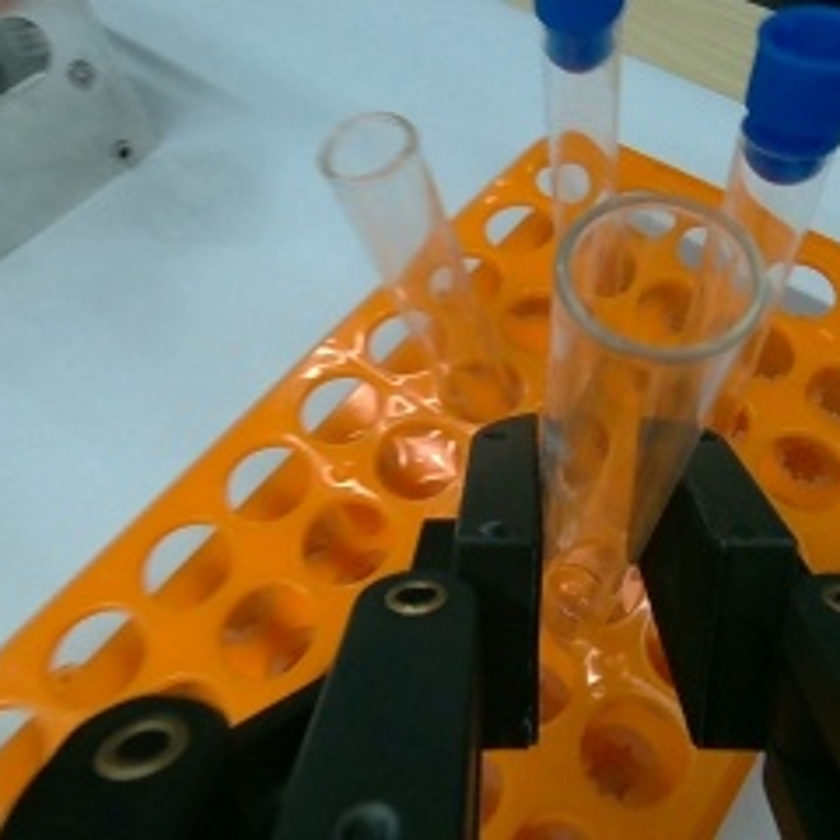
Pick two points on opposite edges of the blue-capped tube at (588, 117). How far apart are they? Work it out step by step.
Physical span ≈ 1.3 cm
Edges: (547, 117), (617, 117)
Apparent span = 617 - 547 = 70 px
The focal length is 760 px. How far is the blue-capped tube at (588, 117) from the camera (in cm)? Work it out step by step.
Depth = focal length × physical span / apparent span = 760 × 1.3 / 70 = 14.1 cm
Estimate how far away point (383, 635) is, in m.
0.064
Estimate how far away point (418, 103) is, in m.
0.295
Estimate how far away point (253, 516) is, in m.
0.157
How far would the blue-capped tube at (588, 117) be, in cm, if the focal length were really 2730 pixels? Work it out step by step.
Depth = focal length × physical span / apparent span = 2730 × 1.3 / 70 = 50.7 cm
